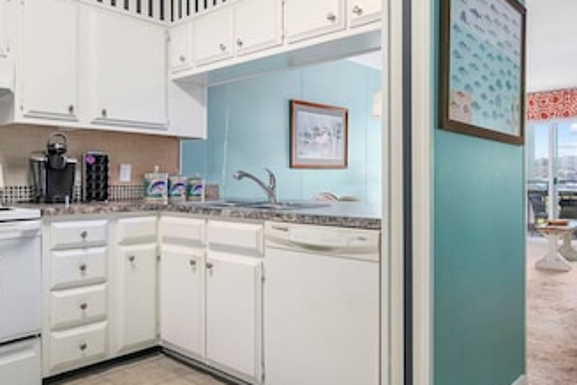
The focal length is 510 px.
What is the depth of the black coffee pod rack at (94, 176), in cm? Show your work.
Opposite edges: (95, 152), (95, 201)
True span ≈ 30.9 cm
Span in the image = 201 − 152 = 49 px
Depth = focal length × true span / span in the image = 510 × 30.9 / 49 = 321.6 cm
